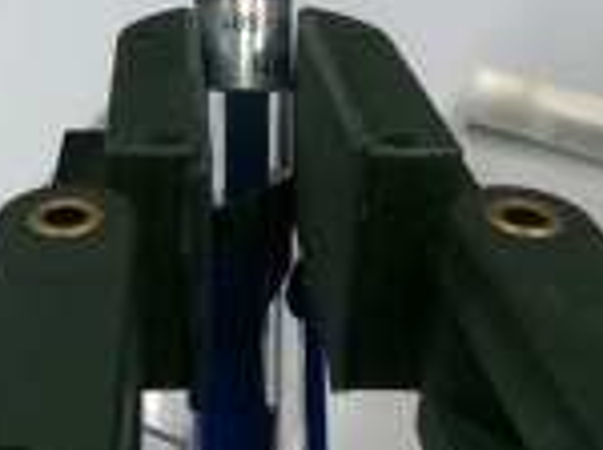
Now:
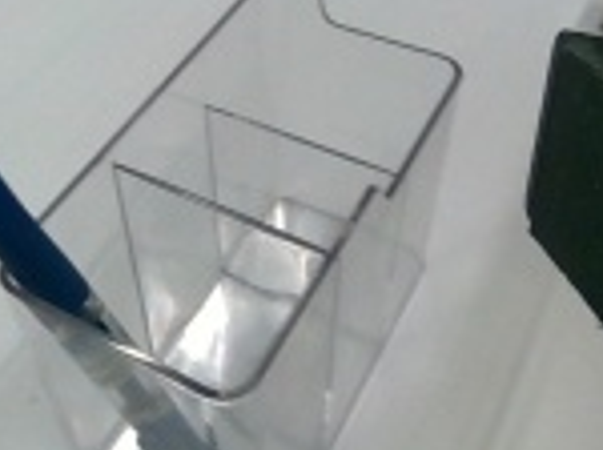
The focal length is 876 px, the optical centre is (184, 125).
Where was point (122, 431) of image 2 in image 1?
out of view
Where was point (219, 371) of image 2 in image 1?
out of view
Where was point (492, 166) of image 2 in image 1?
hidden
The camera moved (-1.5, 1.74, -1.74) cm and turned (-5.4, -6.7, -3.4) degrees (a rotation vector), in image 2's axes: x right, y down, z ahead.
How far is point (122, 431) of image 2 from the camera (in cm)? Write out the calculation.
In image 1: out of view, so can't triangulate
Depth ≈ 20.3 cm
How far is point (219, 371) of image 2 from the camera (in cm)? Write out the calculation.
In image 1: out of view, so can't triangulate
Depth ≈ 25.5 cm
